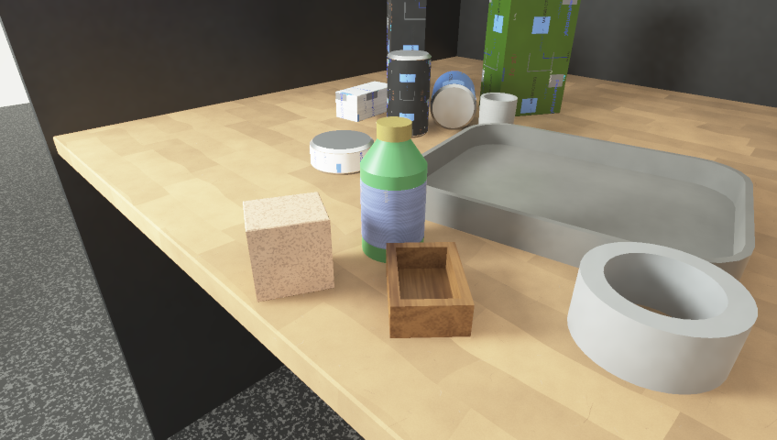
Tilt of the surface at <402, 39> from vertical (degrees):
0°
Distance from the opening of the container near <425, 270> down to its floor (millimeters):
22 millimetres
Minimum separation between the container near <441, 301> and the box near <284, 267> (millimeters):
44 millimetres
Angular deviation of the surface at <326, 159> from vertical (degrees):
0°
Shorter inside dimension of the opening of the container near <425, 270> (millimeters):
44 millimetres
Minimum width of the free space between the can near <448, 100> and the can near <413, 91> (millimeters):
8 millimetres
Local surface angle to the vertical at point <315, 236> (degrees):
0°
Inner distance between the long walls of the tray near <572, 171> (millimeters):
249 millimetres
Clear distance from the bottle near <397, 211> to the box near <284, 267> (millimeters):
38 millimetres
